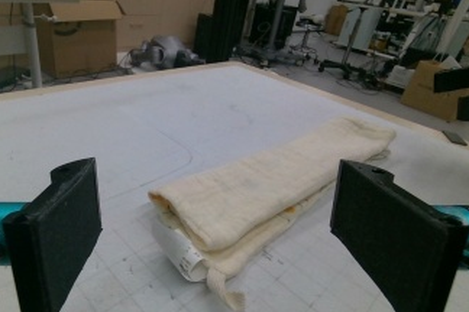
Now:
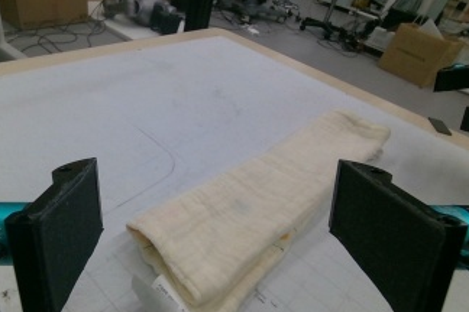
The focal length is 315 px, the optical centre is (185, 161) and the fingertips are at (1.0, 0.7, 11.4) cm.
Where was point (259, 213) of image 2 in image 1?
[267, 188]
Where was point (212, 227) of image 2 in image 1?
[223, 198]
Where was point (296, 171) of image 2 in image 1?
[301, 160]
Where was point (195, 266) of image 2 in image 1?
[208, 223]
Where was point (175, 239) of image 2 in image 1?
[191, 201]
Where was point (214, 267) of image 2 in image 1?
[225, 226]
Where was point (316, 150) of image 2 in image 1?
[322, 146]
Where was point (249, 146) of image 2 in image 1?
[261, 146]
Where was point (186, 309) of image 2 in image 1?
[198, 253]
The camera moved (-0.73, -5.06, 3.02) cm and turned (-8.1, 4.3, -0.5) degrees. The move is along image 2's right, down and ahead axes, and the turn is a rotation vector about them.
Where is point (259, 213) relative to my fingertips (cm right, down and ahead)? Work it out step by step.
Same point in image 1: (267, 188)
Lens distortion: small
Corrected for the turn = (267, 188) rotated by (8.1, -4.3, 0.5) degrees = (242, 144)
Disparity in y = 144 - 213 = -69 px
Pixels from centre = 144 - 161 = -17 px
Depth = (focal length · move down - pixels from centre · move ahead) / disparity = (315 · (-5.06) - (-17) · 3.02) / (-69) = (-1593.9 - (-51.34)) / (-69) = -1542.56 / (-69) = 22.4 cm
Right of the camera = (x - centre x) · depth / focal length = (259 - 185) · 22.4 / 315 = 5.3 cm
Down from the camera = (y - centre y) · depth / focal length = (213 - 161) · 22.4 / 315 = 3.7 cm
From the fingertips = (right, down, depth) - fingertips = (5.3, 3.7, 22.4) - (1.0, 0.7, 11.4) = (4.3, 3.0, 11.0) cm
Between the fingers? no
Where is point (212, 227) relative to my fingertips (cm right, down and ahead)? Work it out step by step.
Same point in image 1: (223, 198)
Lens distortion: small
Corrected for the turn = (223, 198) rotated by (8.1, -4.3, 0.5) degrees = (199, 153)
Disparity in y = 153 - 227 = -74 px
Pixels from centre = 153 - 161 = -8 px
Depth = (focal length · move down - pixels from centre · move ahead) / disparity = (315 · (-5.06) - (-8) · 3.02) / (-74) = (-1593.9 - (-24.16)) / (-74) = -1569.74 / (-74) = 21.2 cm
Right of the camera = (x - centre x) · depth / focal length = (212 - 185) · 21.2 / 315 = 1.8 cm
Down from the camera = (y - centre y) · depth / focal length = (227 - 161) · 21.2 / 315 = 4.4 cm
From the fingertips = (right, down, depth) - fingertips = (1.8, 4.4, 21.2) - (1.0, 0.7, 11.4) = (0.8, 3.7, 9.8) cm
Between the fingers? no
